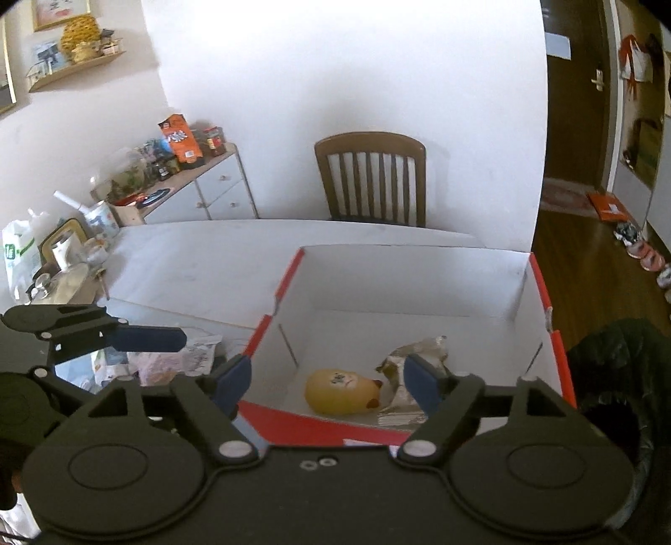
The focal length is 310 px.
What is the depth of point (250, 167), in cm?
137.4
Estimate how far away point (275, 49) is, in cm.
94.8
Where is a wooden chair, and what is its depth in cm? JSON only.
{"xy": [370, 178], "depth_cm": 119.9}
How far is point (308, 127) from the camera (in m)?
1.150
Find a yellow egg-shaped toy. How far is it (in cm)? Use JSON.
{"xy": [340, 392], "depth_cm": 28.8}
